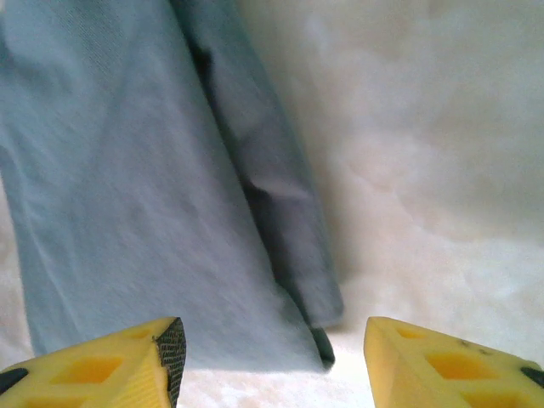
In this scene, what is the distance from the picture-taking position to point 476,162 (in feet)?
0.383

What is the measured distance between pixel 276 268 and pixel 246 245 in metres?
0.019

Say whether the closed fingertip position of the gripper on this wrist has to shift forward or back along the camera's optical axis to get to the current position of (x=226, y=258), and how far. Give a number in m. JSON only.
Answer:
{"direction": "forward", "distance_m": 0.033}

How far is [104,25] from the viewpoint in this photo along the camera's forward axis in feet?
0.404

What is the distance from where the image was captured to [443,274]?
0.128 m

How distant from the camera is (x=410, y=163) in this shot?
0.418 feet

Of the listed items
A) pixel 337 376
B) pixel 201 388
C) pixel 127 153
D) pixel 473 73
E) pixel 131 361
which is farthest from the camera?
pixel 201 388

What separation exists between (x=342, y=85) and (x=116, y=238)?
120 millimetres

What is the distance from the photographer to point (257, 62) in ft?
0.404

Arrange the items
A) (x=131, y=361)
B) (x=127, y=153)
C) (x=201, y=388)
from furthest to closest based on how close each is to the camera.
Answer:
(x=201, y=388) → (x=127, y=153) → (x=131, y=361)

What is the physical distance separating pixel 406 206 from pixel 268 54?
8.9 centimetres

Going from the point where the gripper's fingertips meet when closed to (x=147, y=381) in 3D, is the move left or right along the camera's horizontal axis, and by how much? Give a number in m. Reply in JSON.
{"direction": "left", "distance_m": 0.027}

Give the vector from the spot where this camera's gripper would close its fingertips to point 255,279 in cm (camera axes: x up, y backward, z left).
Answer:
(0.9, -3.0, 0.7)

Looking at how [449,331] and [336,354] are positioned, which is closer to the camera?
[449,331]

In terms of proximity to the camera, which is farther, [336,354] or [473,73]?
[336,354]

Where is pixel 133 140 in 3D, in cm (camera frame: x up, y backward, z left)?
(2.7, -13.3, 5.5)

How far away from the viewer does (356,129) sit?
0.135 m

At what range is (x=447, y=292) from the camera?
128 mm

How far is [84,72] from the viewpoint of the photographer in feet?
0.429

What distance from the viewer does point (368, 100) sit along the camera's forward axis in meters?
0.131

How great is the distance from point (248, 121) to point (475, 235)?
0.093 metres

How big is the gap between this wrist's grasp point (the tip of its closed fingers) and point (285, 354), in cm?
4.6

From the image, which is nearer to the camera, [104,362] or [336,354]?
[104,362]

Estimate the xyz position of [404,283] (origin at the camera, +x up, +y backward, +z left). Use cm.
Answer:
(-3.1, -13.5, -5.4)

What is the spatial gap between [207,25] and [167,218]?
7.4 cm

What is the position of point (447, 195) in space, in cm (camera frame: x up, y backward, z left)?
(0.4, -12.3, -6.5)
